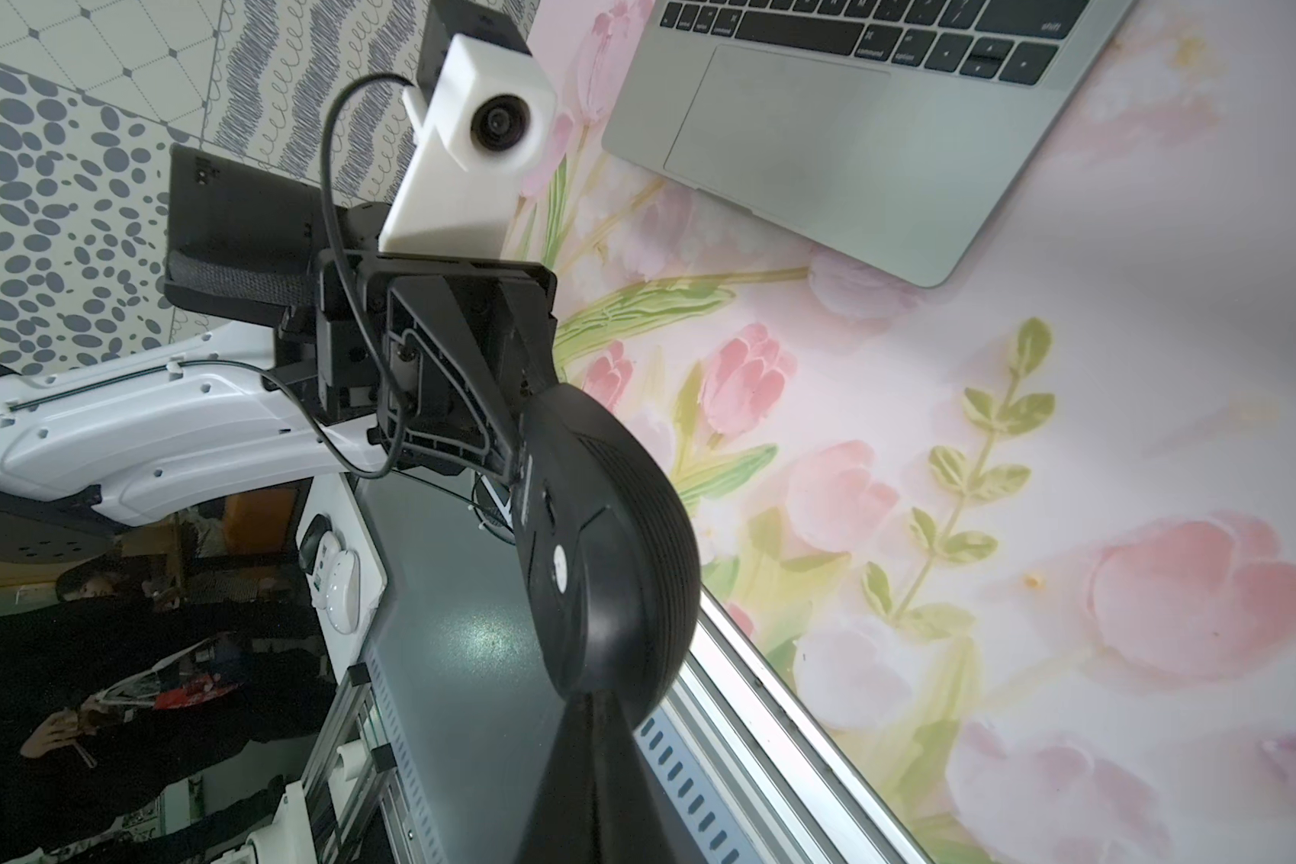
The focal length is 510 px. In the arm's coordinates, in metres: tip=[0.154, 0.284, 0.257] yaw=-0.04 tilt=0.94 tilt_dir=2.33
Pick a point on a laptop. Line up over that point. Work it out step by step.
Laptop: at (856, 109)
Going straight down, the gripper lands at: (646, 696)
Gap right in the picture ~ -0.011 m (measured parallel to the ground, though from here the point appears right of the landing spot)
Gap up in the picture ~ 0.254 m
Picture right, in the arm's axes = (cos(yaw), sin(yaw)) = (cos(-0.04), sin(-0.04)) = (0.999, -0.040)
Picture up, in the arm's axes = (-sin(yaw), cos(yaw)) = (0.040, 0.999)
Move = gap right * picture right + gap up * picture up = -0.011 * (0.999, -0.040) + 0.254 * (0.040, 0.999) = (-0.001, 0.254) m
Goal = tip + move = (0.154, 0.284) + (-0.001, 0.254) = (0.153, 0.538) m
Distance to move = sqrt((-0.001)**2 + 0.254**2) = 0.254 m
Lined up to begin with (within 0.02 m)? 0.254 >= 0.02, so no
